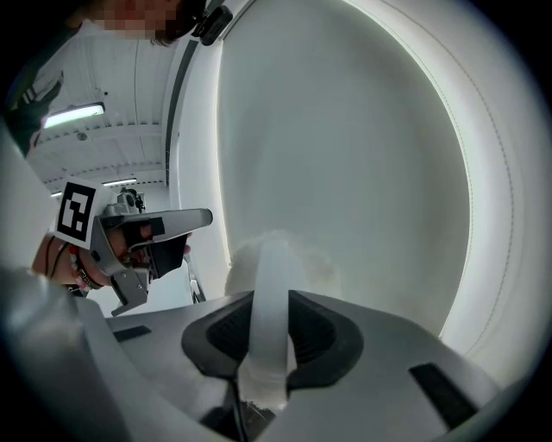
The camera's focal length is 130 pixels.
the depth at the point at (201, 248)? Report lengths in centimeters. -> ~57.2 centimeters
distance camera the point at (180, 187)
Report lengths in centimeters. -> ~54.7 centimeters
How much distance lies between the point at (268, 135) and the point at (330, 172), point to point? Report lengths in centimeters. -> ~21.1 centimeters
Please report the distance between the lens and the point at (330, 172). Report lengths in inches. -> ~8.6 inches
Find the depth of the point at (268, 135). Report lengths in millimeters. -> ~314 millimeters
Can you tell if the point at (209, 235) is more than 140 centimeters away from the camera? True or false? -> false
